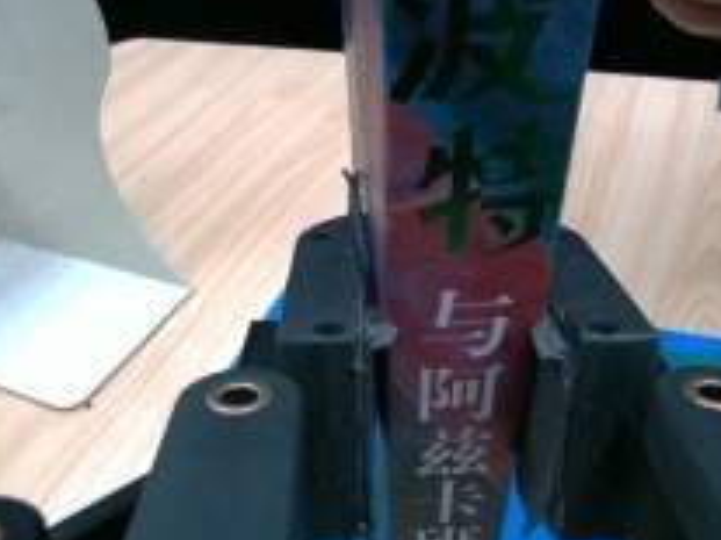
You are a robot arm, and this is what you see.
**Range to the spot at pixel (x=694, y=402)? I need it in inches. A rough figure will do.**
Somewhere near 3 in.

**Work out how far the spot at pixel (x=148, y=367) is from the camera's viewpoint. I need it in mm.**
It's roughly 329 mm from the lens.

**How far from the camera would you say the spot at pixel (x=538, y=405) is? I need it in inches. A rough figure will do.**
It's roughly 3 in from the lens.

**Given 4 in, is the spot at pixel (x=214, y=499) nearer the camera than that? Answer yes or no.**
Yes

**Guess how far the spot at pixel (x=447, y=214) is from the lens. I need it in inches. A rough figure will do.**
Its depth is about 3 in.

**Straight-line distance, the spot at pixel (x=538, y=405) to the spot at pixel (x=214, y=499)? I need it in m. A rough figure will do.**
Straight line: 0.04 m.

